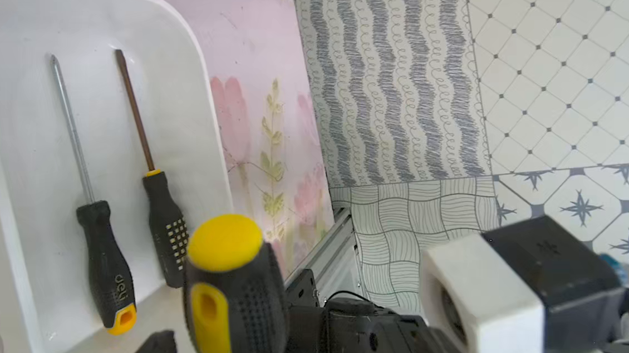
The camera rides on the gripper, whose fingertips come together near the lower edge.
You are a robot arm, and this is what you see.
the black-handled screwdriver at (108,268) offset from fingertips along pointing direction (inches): 5.2
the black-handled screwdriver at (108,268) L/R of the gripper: left
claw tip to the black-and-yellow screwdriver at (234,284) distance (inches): 1.1
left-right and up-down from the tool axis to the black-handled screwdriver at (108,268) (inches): left by 5.1, down by 4.1
